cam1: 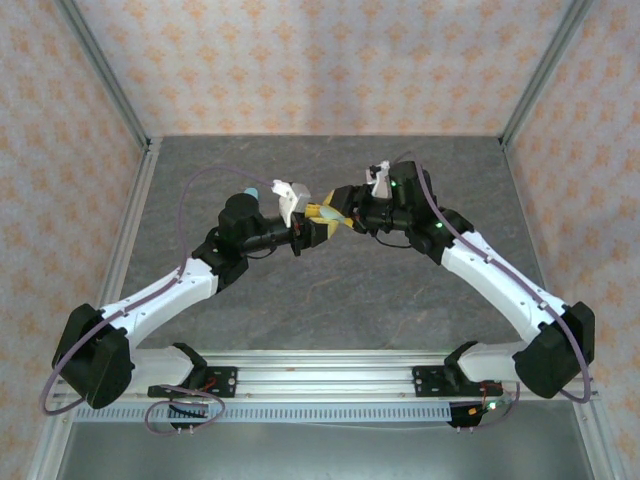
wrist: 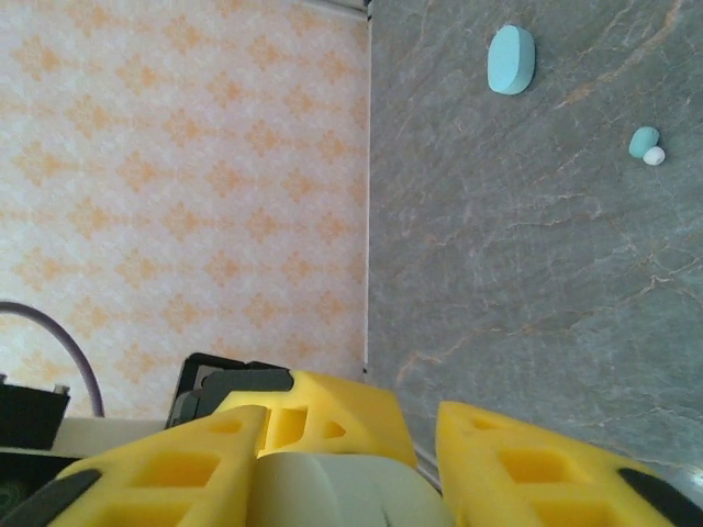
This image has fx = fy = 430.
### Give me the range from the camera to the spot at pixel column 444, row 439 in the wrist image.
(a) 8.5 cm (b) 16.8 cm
a

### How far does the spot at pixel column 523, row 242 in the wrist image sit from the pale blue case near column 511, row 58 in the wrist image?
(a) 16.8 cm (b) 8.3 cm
a

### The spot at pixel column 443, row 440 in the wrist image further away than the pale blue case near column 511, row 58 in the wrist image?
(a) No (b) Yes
a

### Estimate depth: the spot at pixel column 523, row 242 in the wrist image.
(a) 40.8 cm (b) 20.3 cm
a

